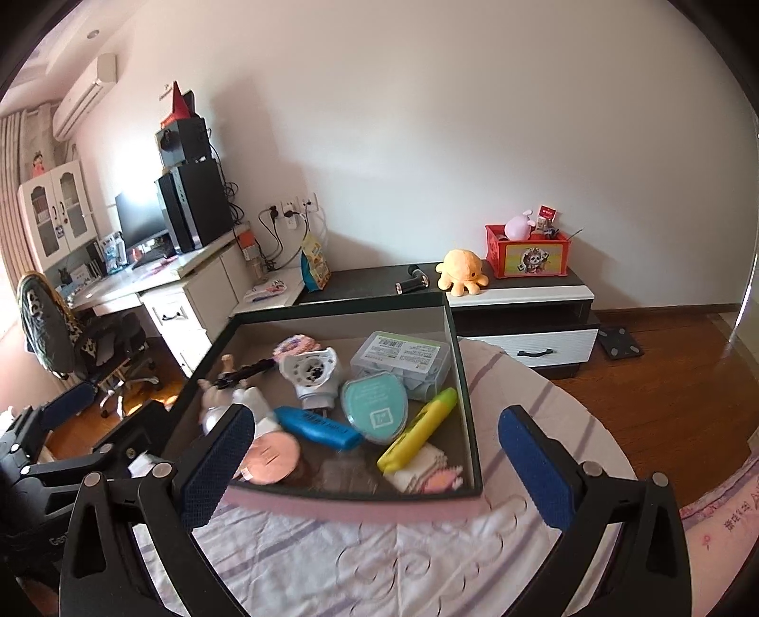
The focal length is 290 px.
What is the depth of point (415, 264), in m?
1.265
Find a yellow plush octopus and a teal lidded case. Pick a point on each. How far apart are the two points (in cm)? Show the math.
Yellow plush octopus: pixel (460, 271), depth ≈ 100.4 cm
Teal lidded case: pixel (375, 411), depth ≈ 23.1 cm
Offset across the image ≈ 40.7 cm
Depth offset = 100.4 − 23.1 = 77.3 cm
Straight-line distance = √(offset across the image² + depth offset²) = √(40.7² + 77.3²) = 87.4 cm
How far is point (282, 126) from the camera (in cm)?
101.2
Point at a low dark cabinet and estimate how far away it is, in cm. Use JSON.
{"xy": [517, 304], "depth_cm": 94.9}
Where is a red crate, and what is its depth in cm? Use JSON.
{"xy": [529, 252], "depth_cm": 99.9}
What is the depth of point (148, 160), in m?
1.093
